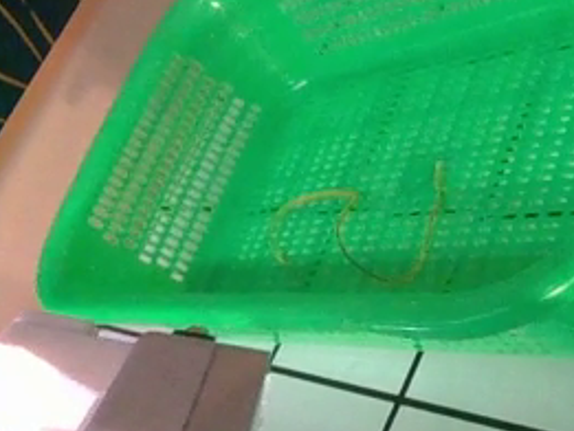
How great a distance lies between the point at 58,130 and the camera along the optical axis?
0.694 m

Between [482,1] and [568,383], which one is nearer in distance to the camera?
[568,383]

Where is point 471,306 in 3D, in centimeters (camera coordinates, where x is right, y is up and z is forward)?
(5.6, -2.8, 26.0)

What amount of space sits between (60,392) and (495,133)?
0.335 m

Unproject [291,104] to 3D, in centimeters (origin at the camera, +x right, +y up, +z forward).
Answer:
(0.3, 7.2, 59.4)

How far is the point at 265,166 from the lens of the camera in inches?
22.69

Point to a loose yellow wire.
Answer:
(434, 220)

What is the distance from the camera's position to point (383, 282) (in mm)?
435

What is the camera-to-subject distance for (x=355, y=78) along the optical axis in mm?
560

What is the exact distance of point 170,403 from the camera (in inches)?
5.11

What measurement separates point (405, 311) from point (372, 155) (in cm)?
23.2

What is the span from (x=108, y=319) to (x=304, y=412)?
10.7cm

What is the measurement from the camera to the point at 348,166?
511 millimetres

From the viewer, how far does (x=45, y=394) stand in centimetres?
14.9

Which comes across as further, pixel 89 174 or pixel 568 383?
pixel 89 174

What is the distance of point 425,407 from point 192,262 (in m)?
0.220

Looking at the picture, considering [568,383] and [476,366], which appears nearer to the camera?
[568,383]

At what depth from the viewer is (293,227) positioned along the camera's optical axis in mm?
516
